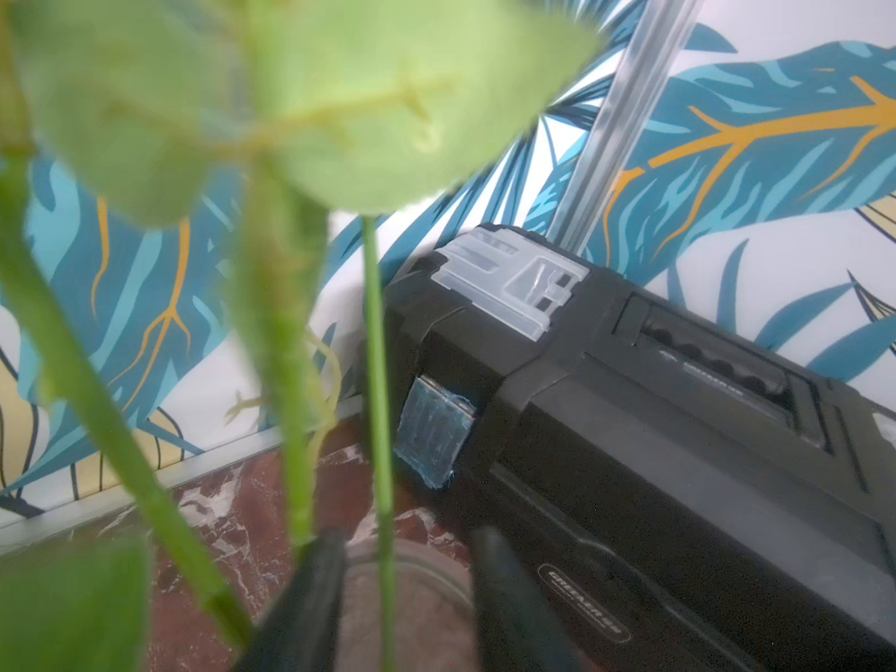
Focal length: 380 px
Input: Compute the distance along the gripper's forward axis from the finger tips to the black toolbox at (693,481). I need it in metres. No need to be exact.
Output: Still 0.07 metres.
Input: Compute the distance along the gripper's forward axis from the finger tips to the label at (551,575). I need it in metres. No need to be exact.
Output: Still 0.10 metres.
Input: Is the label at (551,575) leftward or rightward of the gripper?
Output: Going by the photo, right.
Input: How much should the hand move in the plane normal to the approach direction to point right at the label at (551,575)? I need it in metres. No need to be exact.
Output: The gripper should go 0.10 metres right and 0.17 metres down.
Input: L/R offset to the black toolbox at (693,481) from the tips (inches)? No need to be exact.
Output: 6 inches right, roughly.
